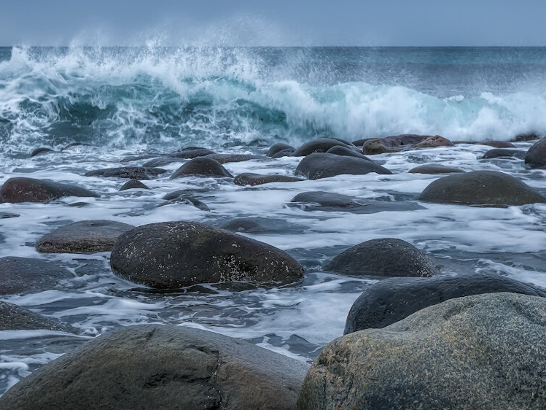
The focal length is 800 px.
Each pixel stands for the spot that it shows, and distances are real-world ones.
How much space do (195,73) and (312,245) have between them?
1347cm

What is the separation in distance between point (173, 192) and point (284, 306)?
3889mm

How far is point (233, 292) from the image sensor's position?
421cm

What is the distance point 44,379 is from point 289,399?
0.77 m

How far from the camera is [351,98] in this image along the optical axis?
669 inches

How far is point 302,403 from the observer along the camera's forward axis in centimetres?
208

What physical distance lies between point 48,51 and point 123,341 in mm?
19899

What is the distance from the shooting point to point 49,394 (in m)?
2.38

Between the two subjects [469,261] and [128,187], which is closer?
[469,261]

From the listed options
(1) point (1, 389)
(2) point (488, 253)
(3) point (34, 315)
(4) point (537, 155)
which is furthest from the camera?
(4) point (537, 155)

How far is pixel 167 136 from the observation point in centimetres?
1534

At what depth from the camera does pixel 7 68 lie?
1887cm

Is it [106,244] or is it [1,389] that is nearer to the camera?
[1,389]

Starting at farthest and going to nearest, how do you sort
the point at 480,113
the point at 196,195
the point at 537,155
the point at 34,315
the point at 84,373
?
the point at 480,113 > the point at 537,155 > the point at 196,195 > the point at 34,315 > the point at 84,373

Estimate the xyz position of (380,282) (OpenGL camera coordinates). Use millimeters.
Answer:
(452, -328, -3393)

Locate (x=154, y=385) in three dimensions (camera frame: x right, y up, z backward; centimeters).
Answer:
(-35, -53, -231)

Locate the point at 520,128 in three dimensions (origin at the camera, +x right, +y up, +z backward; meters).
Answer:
(4.75, 1.48, -15.73)

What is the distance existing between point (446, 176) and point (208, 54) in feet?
42.0

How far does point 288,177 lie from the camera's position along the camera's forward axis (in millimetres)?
8479

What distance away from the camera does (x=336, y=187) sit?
8.08 m

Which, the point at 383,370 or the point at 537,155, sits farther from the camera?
the point at 537,155

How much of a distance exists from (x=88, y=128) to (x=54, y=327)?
12.6m

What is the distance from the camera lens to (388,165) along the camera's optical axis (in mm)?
10175
